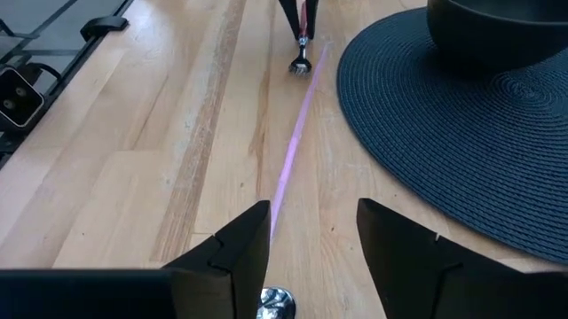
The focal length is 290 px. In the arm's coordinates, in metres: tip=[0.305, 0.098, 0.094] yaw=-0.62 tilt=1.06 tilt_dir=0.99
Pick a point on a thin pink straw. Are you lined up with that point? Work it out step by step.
Thin pink straw: pixel (289, 159)
Where the gripper would land if it went straight down: (312, 288)
Error right in the picture ≈ -0.013 m
Error up in the picture ≈ 0.108 m
Picture right, in the arm's axes = (cos(yaw), sin(yaw)) = (cos(-0.62), sin(-0.62)) = (0.814, -0.581)
Picture up, in the arm's axes = (-sin(yaw), cos(yaw)) = (0.581, 0.814)
Move = error right * picture right + error up * picture up = -0.013 * (0.814, -0.581) + 0.108 * (0.581, 0.814) = (0.052, 0.095) m
Target = tip + move = (0.305, 0.098) + (0.052, 0.095) = (0.357, 0.193) m
Distance to move = sqrt(0.052^2 + 0.095^2) = 0.108 m
Lined up (within 0.02 m)? 0.108 >= 0.02, so no
